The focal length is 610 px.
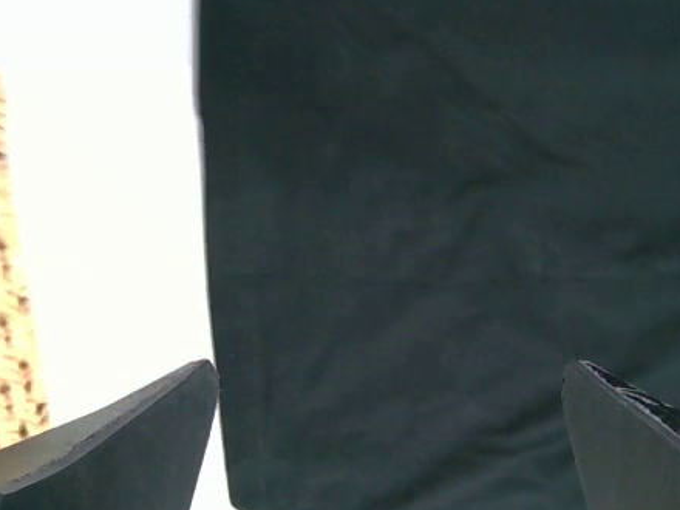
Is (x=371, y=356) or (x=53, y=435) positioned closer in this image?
(x=53, y=435)

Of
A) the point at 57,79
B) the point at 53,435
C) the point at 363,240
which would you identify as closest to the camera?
the point at 53,435

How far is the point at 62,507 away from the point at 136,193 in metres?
0.19

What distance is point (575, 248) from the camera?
0.27 metres

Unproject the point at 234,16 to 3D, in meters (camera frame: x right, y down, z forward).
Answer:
(-0.038, -0.083, 0.222)

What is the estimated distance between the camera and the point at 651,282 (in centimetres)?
27.5

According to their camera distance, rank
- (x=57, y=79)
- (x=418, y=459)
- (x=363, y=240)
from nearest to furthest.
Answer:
1. (x=57, y=79)
2. (x=363, y=240)
3. (x=418, y=459)

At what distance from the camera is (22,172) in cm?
25.1

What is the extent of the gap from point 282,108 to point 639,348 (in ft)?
0.68

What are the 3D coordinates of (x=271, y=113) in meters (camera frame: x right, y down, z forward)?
(-0.028, -0.056, 0.247)

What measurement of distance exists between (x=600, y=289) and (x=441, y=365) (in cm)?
8.7

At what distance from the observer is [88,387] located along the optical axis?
30.8 centimetres

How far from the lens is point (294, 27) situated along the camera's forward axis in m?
0.23

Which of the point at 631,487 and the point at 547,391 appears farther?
the point at 547,391

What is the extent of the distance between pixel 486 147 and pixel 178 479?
0.610ft

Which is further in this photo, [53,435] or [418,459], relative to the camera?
[418,459]

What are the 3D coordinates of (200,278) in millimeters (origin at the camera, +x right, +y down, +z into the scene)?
(-64, 11, 279)

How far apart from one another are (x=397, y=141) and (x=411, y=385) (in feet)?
0.42

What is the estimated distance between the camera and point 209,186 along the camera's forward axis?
0.26 meters

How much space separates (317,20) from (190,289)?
0.426 ft

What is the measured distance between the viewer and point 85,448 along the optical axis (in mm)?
91

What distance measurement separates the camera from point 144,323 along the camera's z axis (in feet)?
0.95

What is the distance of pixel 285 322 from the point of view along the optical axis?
0.962ft
